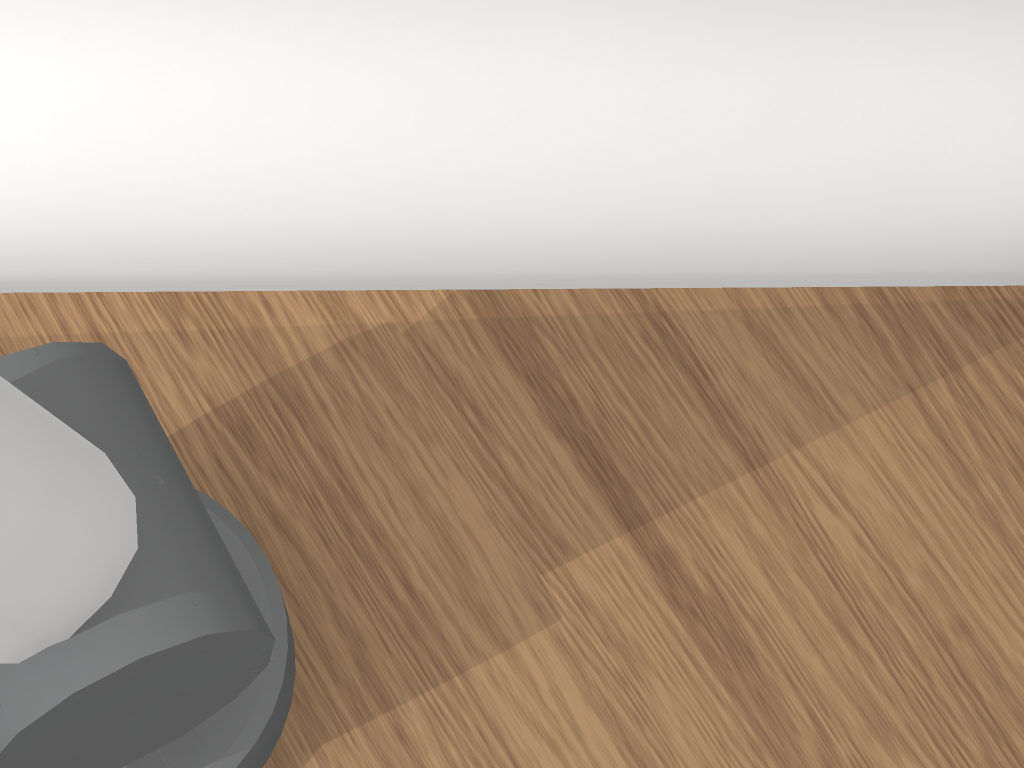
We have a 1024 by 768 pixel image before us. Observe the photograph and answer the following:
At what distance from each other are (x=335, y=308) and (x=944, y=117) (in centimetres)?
42.5

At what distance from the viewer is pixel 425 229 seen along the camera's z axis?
15.57 inches

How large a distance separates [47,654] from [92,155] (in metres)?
0.285

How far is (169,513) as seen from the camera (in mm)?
662

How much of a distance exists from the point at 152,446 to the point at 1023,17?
1.034ft

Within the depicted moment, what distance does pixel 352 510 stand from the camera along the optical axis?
79.6cm

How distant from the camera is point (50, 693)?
632mm

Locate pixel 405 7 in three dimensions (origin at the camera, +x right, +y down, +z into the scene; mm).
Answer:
(-15, -55, 385)

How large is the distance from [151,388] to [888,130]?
0.436 m

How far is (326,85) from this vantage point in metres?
0.380

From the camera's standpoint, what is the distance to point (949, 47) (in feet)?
1.358

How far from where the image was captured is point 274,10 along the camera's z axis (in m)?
0.378

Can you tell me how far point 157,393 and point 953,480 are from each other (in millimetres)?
244

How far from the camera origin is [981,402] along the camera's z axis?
808mm

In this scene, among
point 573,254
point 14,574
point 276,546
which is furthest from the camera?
point 276,546

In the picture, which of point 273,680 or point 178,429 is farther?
point 178,429

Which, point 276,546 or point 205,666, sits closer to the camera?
point 205,666

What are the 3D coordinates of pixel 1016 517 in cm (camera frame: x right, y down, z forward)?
(15.2, 4.0, 79.5)

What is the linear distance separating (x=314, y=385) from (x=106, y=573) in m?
0.188

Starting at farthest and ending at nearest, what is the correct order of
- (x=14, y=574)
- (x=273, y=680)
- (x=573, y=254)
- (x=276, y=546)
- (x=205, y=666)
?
1. (x=276, y=546)
2. (x=273, y=680)
3. (x=205, y=666)
4. (x=14, y=574)
5. (x=573, y=254)

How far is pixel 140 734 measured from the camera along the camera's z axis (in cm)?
68.6

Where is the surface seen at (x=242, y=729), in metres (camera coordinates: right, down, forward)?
(-0.075, 0.096, 0.737)

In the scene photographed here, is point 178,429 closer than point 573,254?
No
